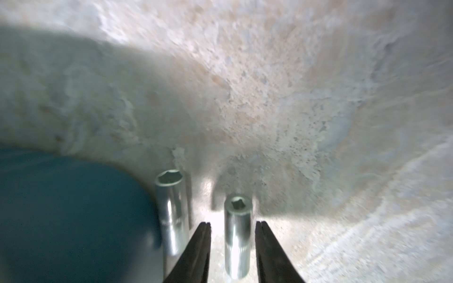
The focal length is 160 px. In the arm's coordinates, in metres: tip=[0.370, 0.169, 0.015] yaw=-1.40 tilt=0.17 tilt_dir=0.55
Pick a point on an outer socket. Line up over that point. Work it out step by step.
Outer socket: pixel (238, 202)
Where the gripper would land: (229, 230)
Offset right in the picture ≈ 0.005 m
Offset up in the picture ≈ 0.016 m
Picture right, in the arm's axes = (cos(yaw), sin(yaw)) = (cos(-1.40), sin(-1.40)) = (0.170, -0.985)
Picture up, in the arm's axes = (-sin(yaw), cos(yaw)) = (0.985, 0.170)
Move = offset right × picture right + offset up × picture up = 0.005 × (0.170, -0.985) + 0.016 × (0.985, 0.170) = (0.017, -0.002) m
New position = tip + move = (0.370, 0.169) + (0.017, -0.002) = (0.387, 0.167) m
Length of the move = √(0.017² + (-0.002)²) = 0.017 m
Already lined up (within 0.02 m)? 0.017 < 0.02, so yes
